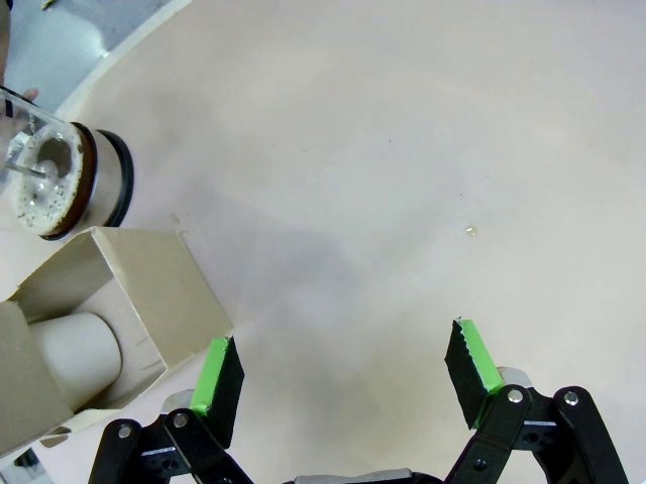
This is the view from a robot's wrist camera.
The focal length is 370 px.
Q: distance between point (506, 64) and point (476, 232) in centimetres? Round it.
~13 cm.

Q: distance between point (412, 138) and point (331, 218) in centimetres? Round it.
~8 cm.

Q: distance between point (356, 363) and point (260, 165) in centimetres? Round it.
~15 cm.

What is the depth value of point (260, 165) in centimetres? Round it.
~25 cm.

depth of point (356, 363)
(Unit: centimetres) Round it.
~23 cm.

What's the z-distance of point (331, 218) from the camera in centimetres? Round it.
~24 cm.

